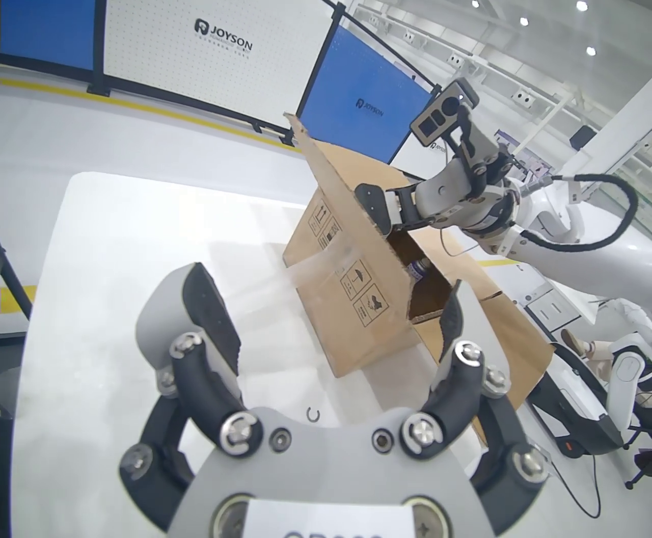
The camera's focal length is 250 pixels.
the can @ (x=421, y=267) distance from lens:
47.5 cm
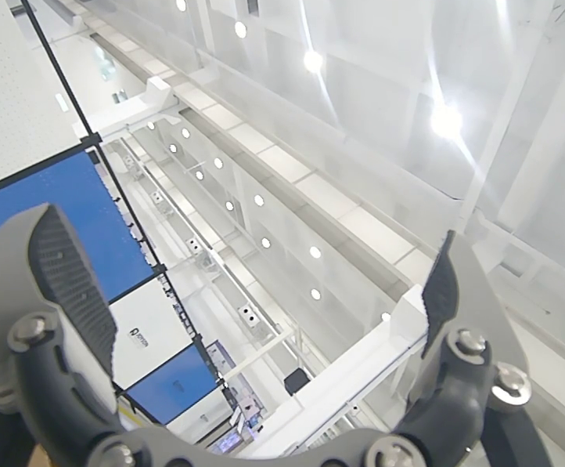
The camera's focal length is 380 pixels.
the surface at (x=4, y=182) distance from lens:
219.0 cm
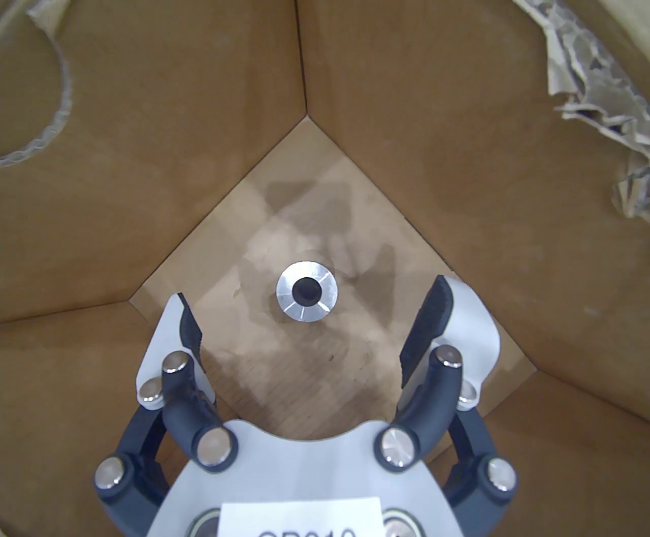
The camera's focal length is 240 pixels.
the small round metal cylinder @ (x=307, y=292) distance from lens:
15.9 cm
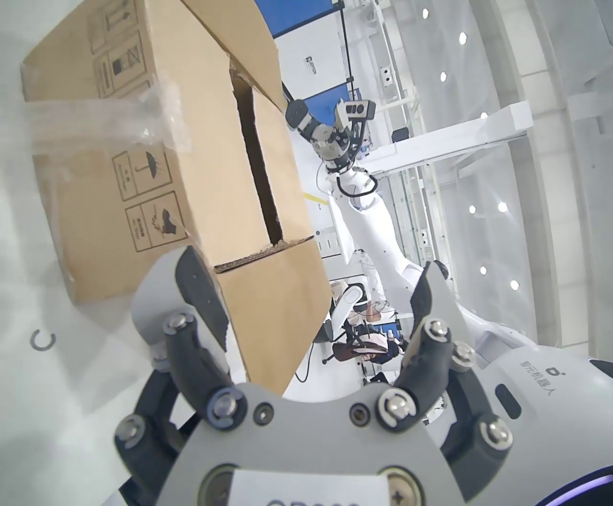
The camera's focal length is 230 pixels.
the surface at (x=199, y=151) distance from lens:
16.9 cm
